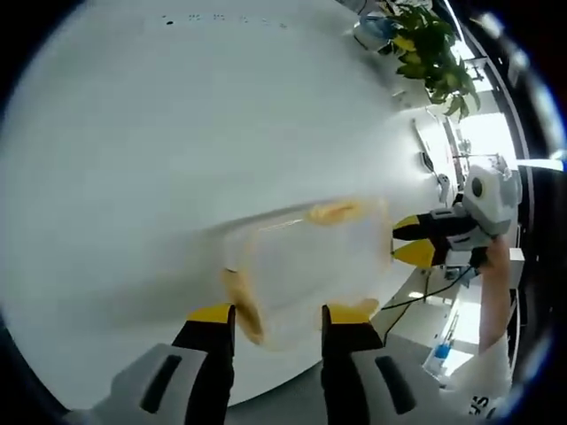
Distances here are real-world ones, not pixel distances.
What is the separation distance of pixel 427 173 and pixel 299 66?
1.750 ft

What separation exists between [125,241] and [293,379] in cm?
30.9

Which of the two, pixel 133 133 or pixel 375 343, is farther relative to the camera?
pixel 133 133

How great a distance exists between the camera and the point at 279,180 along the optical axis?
212 millimetres

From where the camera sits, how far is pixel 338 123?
10.39 inches

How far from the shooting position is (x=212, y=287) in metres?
0.174

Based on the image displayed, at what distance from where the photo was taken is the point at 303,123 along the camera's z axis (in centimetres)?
23.0

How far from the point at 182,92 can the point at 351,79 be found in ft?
1.093

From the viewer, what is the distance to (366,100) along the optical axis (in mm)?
314

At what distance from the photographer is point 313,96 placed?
0.791 ft

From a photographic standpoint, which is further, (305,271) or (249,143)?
(305,271)

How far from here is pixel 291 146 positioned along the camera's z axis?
220 millimetres

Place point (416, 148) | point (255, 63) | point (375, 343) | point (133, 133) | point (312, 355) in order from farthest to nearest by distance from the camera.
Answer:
point (416, 148), point (312, 355), point (255, 63), point (133, 133), point (375, 343)

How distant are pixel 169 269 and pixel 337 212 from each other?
22.1 centimetres

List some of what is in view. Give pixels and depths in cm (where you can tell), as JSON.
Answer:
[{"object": "clear plastic food container", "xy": [309, 266]}, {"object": "blue-capped bottle", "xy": [440, 355]}, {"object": "green plant", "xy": [431, 44]}, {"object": "yellow latch", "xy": [242, 305]}, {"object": "white table", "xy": [177, 160], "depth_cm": 15.8}]

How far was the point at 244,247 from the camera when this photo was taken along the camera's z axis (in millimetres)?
191

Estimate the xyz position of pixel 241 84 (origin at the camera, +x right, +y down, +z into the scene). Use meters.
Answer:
(-0.051, -0.169, 0.187)

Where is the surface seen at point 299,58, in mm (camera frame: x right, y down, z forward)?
(31, -274, 232)
